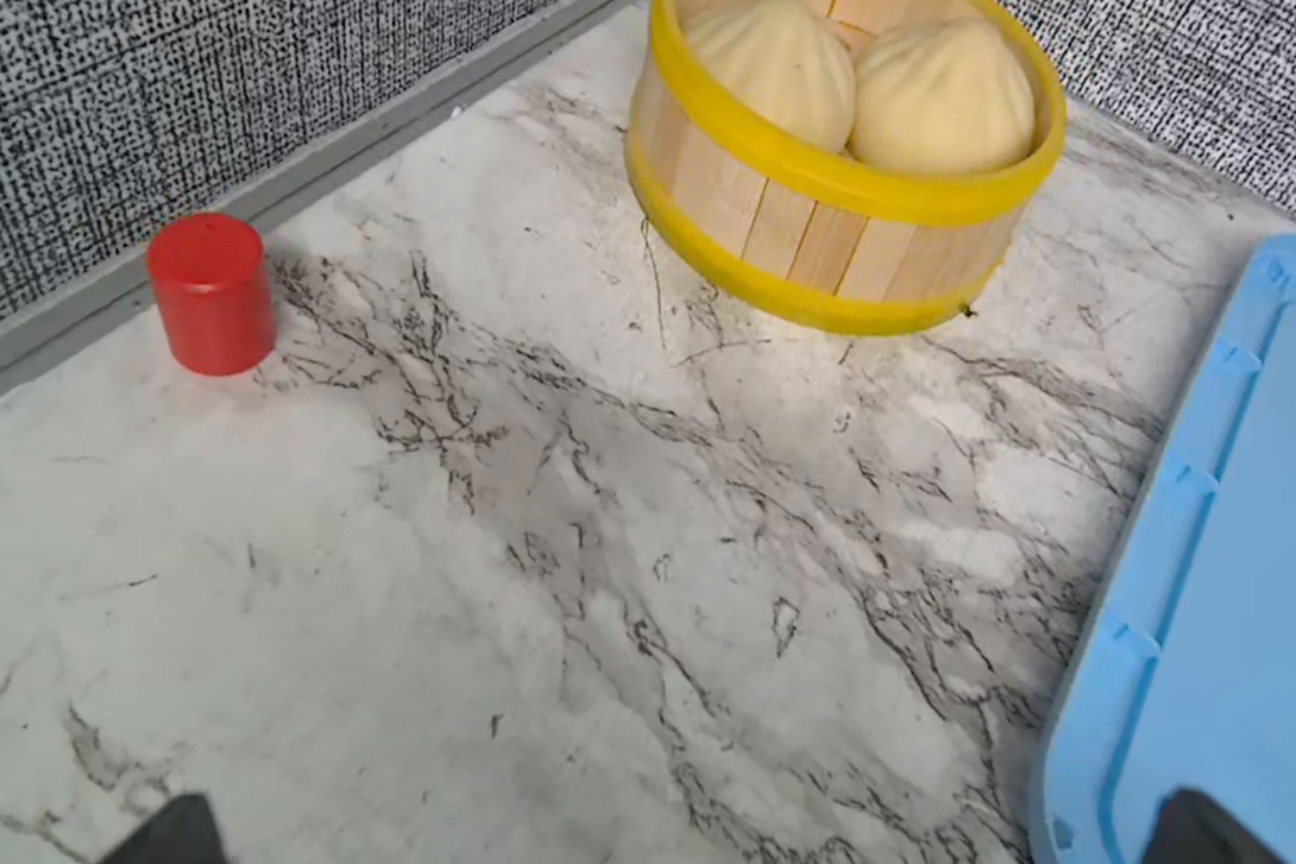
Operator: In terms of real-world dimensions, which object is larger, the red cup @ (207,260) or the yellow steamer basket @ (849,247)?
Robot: The yellow steamer basket
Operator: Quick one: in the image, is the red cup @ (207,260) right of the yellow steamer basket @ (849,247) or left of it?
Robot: Left
